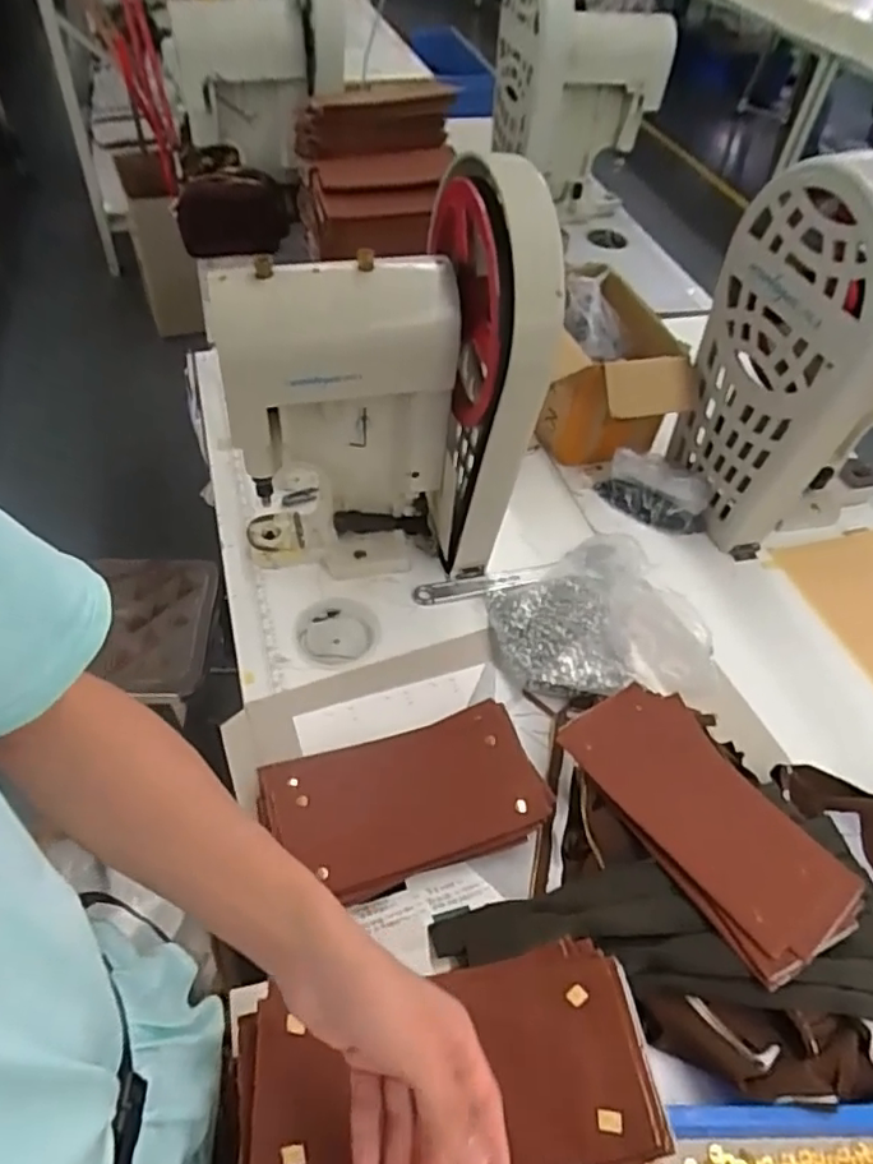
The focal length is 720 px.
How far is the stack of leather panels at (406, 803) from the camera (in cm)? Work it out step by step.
Endpoints: (280, 843), (536, 768)
Physical size ≈ 26.8 cm
Size in the image = √((536 - 280)² + (843 - 768)²) = 267 px
Distance from the camera = focal length · physical size / size in the image = 720 · 26.8 / 267 = 72.3 cm
